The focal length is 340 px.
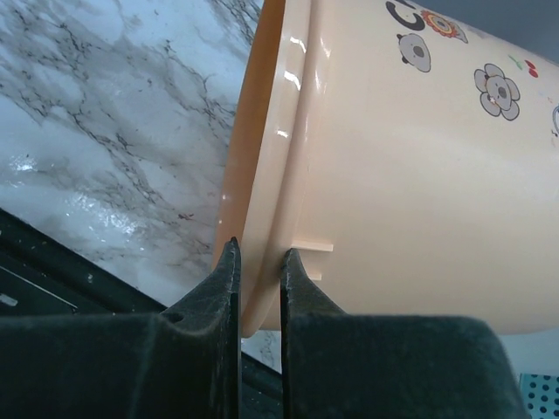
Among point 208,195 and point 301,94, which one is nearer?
point 301,94

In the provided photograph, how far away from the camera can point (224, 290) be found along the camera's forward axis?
9.7cm

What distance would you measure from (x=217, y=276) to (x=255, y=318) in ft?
0.15

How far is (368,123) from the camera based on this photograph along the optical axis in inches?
5.50

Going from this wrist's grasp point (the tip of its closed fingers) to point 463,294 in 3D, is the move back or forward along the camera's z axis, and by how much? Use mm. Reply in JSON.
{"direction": "forward", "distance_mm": 22}

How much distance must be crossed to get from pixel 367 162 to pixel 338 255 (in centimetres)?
4.2

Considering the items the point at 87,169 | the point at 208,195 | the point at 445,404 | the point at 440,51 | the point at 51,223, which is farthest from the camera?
the point at 208,195

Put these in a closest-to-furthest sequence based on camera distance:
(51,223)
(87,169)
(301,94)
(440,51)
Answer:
(301,94) < (440,51) < (51,223) < (87,169)

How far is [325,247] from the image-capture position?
0.482 feet

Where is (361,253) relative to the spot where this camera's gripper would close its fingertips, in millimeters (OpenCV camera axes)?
(41, -1, 5)

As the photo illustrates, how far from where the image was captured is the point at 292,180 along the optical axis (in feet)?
0.43

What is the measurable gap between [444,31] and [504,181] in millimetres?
78

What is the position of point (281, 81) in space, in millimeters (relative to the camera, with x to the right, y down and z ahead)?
(0, -48, 126)

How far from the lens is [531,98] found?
169 millimetres

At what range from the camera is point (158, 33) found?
1.145 feet

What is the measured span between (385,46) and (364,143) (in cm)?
4.6

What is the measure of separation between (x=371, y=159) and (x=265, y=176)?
45mm

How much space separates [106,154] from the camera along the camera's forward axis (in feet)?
0.99

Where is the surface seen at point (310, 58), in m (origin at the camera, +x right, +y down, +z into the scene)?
(0.011, -0.058, 0.129)

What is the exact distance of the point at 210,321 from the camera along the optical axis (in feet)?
0.24

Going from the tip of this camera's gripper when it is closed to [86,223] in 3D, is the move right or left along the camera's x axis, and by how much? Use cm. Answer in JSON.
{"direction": "left", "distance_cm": 15.7}

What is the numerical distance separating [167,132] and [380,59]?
24.2 centimetres

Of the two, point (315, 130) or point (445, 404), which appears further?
point (315, 130)

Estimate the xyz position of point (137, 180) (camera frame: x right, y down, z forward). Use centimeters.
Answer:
(-13.1, -2.9, 30.9)

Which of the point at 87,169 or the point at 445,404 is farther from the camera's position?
the point at 87,169

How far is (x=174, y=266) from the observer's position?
1.012 feet

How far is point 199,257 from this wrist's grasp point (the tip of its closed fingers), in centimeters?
18.7
